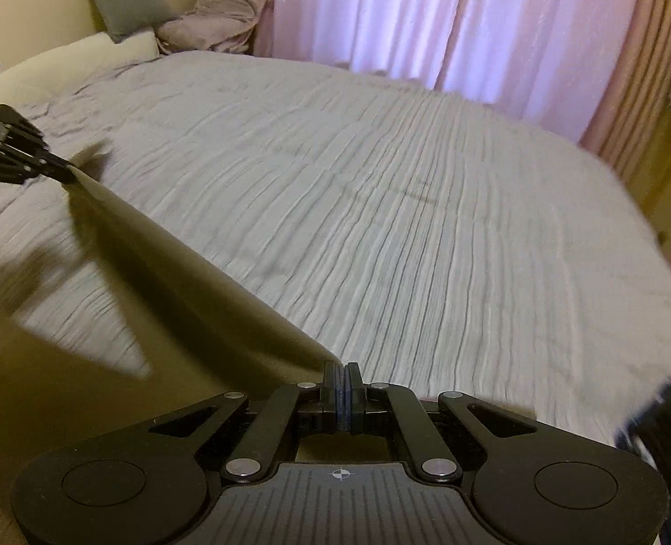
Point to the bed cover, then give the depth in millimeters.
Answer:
(409, 231), 433 millimeters

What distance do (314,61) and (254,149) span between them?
116.3cm

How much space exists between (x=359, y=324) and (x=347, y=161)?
0.319 metres

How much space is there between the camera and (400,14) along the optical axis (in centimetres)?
111.6

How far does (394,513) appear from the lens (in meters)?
0.042

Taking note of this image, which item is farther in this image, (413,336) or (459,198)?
(459,198)

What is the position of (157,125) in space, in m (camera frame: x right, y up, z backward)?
(-0.367, 0.306, -0.572)

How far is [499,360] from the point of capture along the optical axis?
31.0cm

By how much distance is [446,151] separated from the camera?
633mm

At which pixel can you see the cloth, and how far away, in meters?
(171, 289), 0.251 meters

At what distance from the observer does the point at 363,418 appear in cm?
9.1

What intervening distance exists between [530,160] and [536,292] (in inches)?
18.88

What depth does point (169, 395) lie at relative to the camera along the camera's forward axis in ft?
0.683

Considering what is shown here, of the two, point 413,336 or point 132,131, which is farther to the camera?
point 132,131

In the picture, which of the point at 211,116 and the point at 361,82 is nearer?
the point at 211,116

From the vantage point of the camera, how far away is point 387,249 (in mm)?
402

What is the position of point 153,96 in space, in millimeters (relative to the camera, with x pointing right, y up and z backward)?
(-481, 470, -697)

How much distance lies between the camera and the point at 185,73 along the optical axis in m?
0.852

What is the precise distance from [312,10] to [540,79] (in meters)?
1.080
